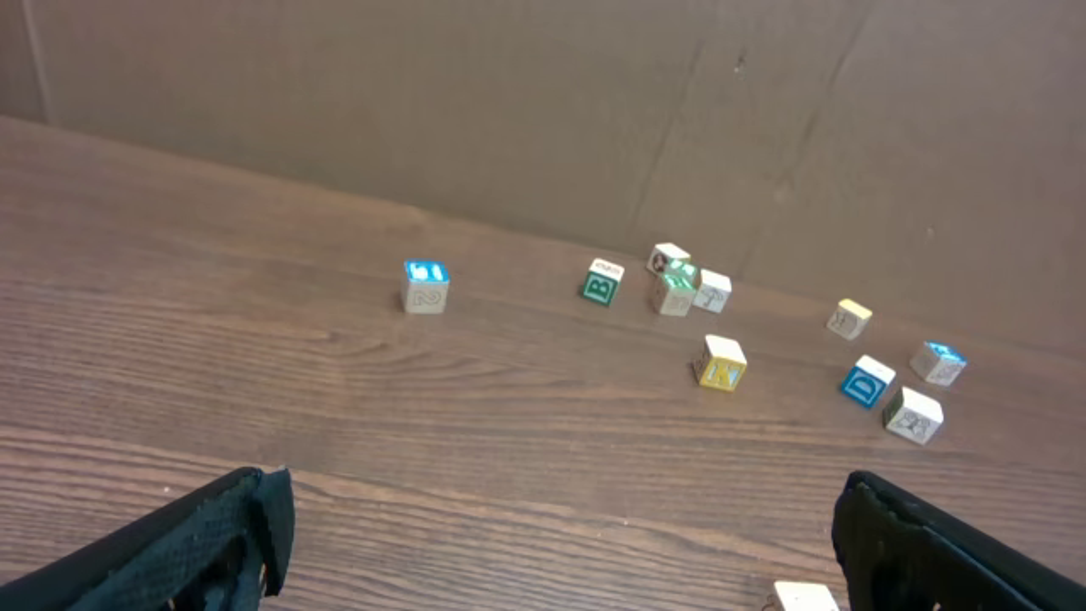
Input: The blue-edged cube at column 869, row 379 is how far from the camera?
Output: ~47.6 cm
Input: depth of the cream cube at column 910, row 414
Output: ~44.6 cm
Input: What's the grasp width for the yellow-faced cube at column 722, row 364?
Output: ~3.6 cm
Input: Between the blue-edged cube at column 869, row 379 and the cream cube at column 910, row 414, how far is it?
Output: ~4.2 cm
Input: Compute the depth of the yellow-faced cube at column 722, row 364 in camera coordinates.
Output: ~43.7 cm
